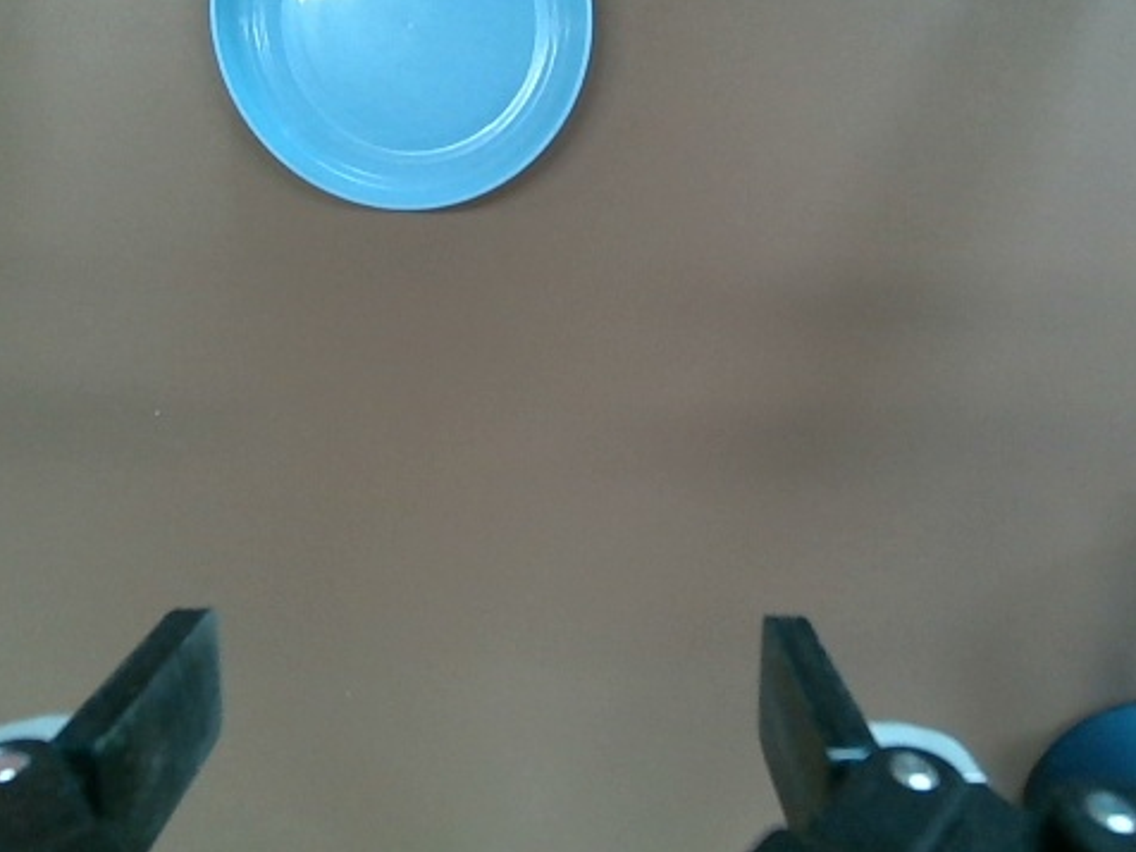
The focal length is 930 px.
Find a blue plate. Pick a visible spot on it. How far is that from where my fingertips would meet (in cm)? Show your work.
Where the fingertips would meet: pixel (499, 638), depth ≈ 16.4 cm
Blue plate: pixel (399, 13), depth ≈ 49.9 cm
Ahead = object depth − fingertip depth = 49.9 − 16.4 = 33.5 cm
Right of the fingertips ≈ -7.6 cm
Down from the fingertips ≈ -21.6 cm
Distance = √(ahead² + right² + down²) = √(33.5² + (-7.6)² + (-21.6)²) = 40.6 cm
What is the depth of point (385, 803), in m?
0.62
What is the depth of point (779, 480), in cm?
57.0
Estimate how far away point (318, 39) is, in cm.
50.0
